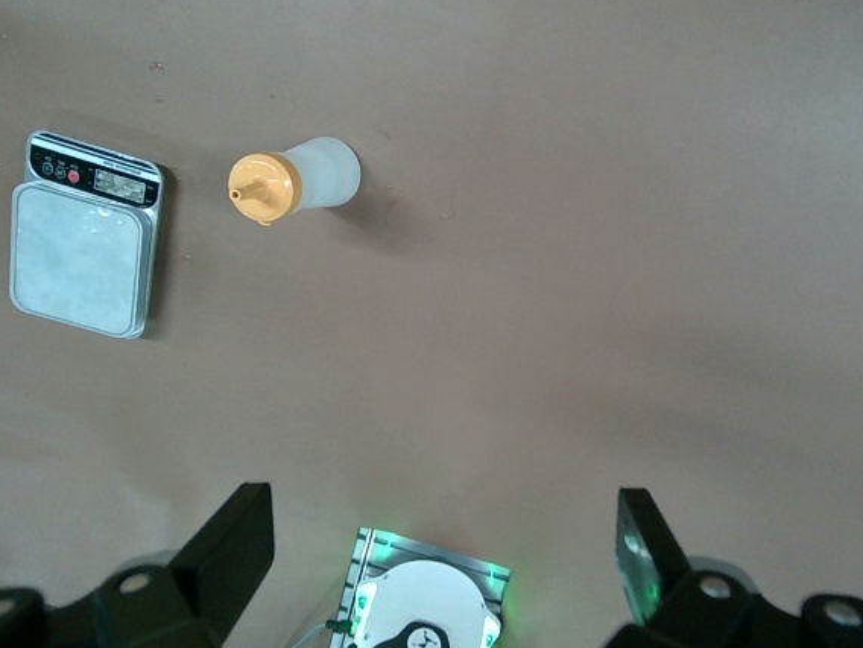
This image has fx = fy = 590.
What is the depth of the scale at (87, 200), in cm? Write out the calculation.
Real size ≈ 19.5 cm
Edges: (70, 323), (94, 147)
Size in the image = √((94 − 70)² + (323 − 147)²) = 178 px
Depth = focal length × real size / size in the image = 590 × 19.5 / 178 = 64.6 cm
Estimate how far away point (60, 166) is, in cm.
61.2
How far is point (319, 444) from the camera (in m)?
0.701
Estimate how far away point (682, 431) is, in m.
0.656
